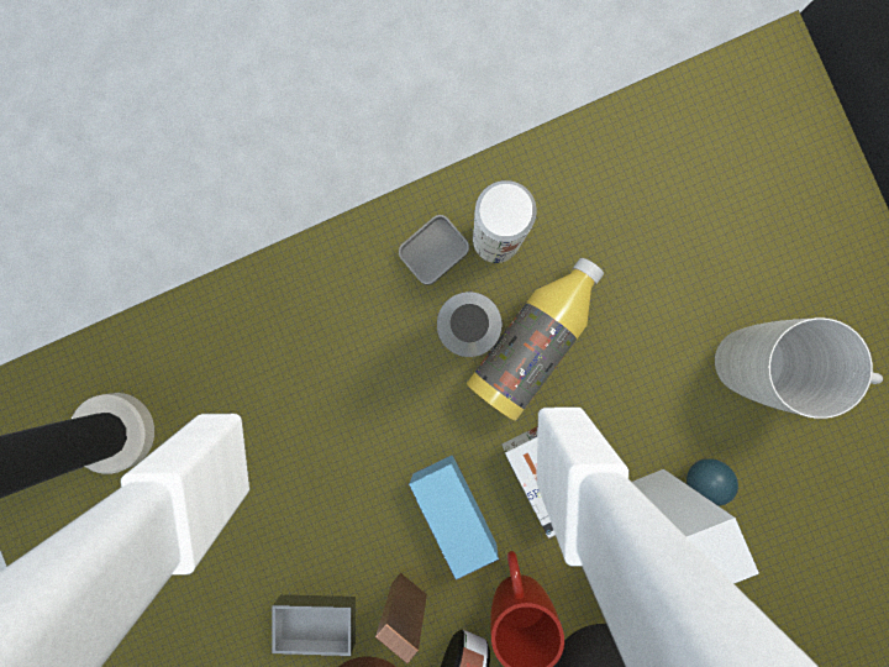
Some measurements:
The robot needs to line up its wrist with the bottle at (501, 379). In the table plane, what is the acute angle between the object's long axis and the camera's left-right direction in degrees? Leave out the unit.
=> 54
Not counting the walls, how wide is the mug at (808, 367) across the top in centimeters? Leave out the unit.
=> 8.6
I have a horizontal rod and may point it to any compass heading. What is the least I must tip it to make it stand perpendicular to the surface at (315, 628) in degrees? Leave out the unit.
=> 90
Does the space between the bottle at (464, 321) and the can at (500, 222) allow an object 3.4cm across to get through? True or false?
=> True
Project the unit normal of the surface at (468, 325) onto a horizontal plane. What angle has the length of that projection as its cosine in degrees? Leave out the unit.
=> 90
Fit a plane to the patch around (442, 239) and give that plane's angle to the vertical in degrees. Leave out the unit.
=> 90
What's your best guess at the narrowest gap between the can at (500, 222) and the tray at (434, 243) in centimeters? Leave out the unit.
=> 0.6
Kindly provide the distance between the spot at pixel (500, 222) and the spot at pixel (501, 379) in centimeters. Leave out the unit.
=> 15.8
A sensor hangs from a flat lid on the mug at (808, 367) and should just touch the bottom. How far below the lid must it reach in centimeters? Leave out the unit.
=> 10.8
